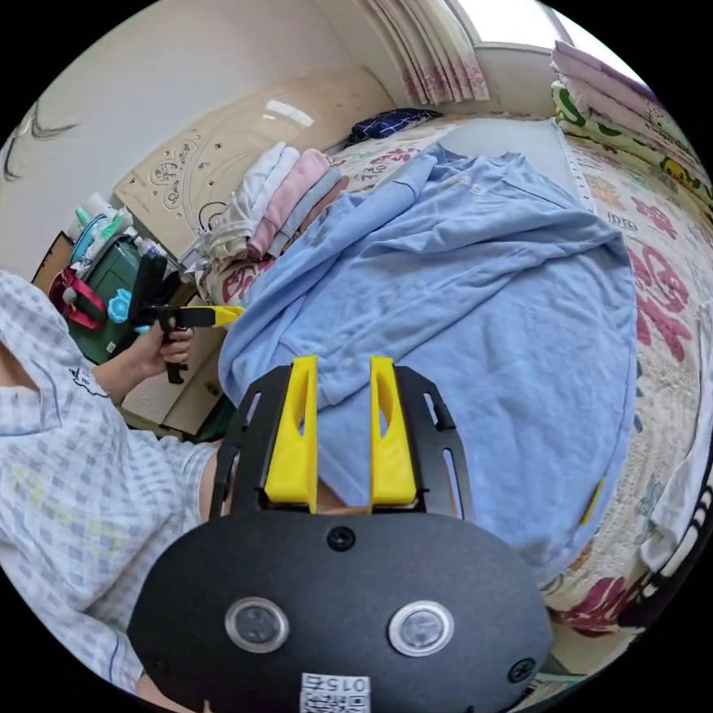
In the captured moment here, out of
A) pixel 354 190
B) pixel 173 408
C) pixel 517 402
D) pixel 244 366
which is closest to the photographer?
pixel 517 402

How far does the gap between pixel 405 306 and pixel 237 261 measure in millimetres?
640

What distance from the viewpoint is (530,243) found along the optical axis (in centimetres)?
25.7

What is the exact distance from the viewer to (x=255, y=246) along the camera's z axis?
558 millimetres

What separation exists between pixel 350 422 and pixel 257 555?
0.206 metres

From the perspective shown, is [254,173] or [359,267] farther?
[254,173]

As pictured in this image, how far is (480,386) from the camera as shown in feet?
0.687

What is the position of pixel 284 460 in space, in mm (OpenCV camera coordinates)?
(-23, 33, 66)

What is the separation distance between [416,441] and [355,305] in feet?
0.917

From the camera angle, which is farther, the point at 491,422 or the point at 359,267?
the point at 359,267

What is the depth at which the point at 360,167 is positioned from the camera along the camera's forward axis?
807 millimetres

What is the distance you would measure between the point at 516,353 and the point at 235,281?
2.296 feet

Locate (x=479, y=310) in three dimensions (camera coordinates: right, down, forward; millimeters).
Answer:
(148, -55, 250)

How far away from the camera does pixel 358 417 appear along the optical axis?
242 millimetres

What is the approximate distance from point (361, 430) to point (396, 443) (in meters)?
0.168

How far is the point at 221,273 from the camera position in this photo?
2.198 feet

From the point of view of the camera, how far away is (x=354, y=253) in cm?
38.3

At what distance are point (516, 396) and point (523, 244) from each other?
0.232m

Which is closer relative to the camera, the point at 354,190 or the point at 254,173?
the point at 254,173

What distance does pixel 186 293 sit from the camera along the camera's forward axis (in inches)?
29.88

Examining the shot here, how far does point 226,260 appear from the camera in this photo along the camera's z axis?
55.1 cm

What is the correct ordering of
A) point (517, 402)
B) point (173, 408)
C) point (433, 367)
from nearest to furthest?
point (517, 402)
point (433, 367)
point (173, 408)

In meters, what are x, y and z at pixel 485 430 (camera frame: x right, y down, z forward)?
(0.121, 0.068, 0.187)
